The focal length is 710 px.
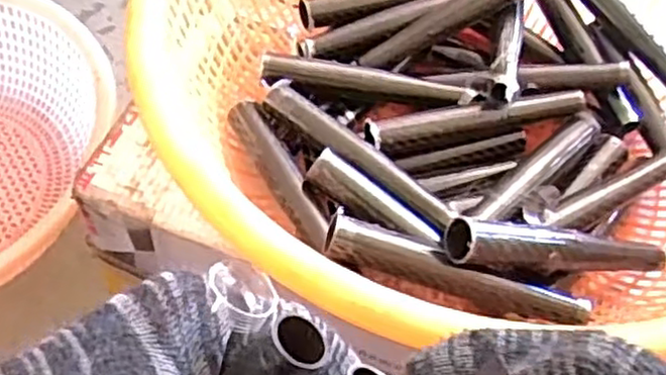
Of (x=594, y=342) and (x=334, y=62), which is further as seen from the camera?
(x=334, y=62)

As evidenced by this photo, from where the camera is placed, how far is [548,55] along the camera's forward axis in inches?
20.84

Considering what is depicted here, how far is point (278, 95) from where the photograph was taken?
455 mm

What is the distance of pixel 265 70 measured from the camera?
0.47 m

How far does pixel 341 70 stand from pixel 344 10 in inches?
2.14

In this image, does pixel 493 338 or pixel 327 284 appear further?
pixel 327 284

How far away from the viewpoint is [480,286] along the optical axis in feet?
1.30

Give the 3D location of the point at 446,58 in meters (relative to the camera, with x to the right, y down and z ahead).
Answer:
(0.083, -0.094, 0.520)

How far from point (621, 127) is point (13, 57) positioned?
2.188ft

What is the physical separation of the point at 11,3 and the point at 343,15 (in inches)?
18.23

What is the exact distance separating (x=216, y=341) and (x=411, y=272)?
0.646 feet

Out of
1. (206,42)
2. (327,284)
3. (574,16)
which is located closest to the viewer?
(327,284)

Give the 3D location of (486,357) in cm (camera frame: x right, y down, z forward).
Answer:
(4.5, 4.9, 21.2)

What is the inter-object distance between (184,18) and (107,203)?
130 millimetres

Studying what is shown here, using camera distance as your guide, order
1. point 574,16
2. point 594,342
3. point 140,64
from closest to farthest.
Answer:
point 594,342
point 140,64
point 574,16

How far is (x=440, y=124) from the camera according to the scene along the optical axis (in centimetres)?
45.9

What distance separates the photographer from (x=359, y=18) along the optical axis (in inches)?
19.94

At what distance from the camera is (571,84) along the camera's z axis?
1.580 ft

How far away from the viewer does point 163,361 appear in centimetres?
19.5

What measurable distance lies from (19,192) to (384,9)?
0.50m

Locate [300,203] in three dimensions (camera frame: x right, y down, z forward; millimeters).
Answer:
(-19, 9, 416)

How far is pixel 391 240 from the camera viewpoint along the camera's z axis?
0.38 metres

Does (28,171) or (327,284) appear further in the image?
(28,171)
